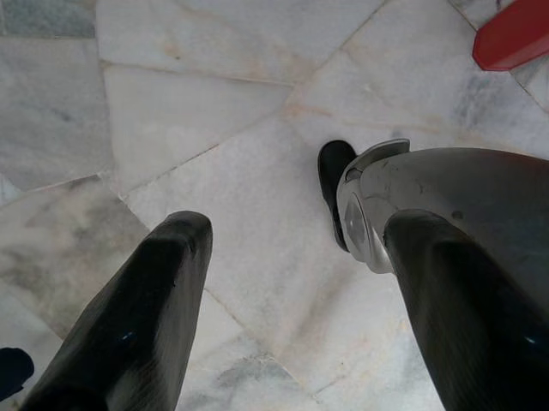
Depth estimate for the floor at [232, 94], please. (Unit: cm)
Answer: 59.7
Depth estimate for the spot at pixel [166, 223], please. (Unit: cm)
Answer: 8.8
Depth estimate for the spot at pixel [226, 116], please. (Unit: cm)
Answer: 60.3
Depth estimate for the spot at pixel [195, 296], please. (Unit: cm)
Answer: 8.6
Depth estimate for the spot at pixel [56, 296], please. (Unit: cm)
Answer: 67.6
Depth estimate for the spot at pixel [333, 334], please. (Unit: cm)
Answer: 64.8
